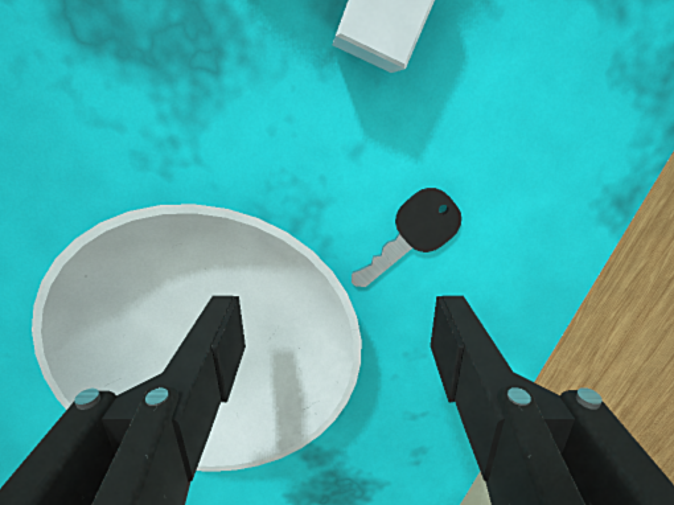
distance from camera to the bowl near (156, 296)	155 mm
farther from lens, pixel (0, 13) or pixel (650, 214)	pixel (650, 214)
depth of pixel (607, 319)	1294 mm
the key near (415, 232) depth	152 mm
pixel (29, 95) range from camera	128 mm
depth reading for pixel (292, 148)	140 mm
